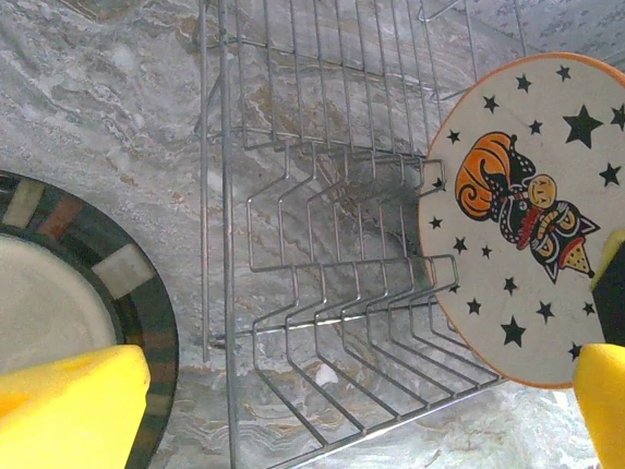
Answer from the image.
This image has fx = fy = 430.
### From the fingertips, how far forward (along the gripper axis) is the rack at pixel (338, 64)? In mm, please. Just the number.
380

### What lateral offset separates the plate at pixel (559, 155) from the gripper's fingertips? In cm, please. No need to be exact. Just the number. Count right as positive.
13

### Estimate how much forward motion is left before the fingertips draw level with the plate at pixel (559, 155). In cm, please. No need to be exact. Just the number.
20

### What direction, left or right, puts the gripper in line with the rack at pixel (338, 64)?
left

